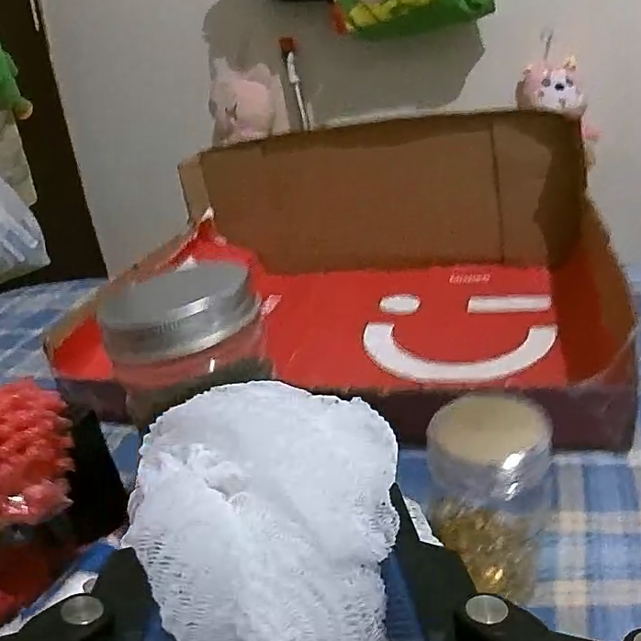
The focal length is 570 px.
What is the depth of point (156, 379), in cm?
18.3
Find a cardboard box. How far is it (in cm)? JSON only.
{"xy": [444, 191], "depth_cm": 46.6}
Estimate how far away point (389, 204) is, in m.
0.491
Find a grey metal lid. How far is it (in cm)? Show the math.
Pixel: (184, 311)
Opposite edges: (101, 333), (254, 293)
Span in the image = √((254 − 101)² + (333 − 293)²) = 158 px
True span ≈ 5.3 cm
Depth = focal length × true span / span in the image = 570 × 5.3 / 158 = 19.1 cm
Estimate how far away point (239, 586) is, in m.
0.086
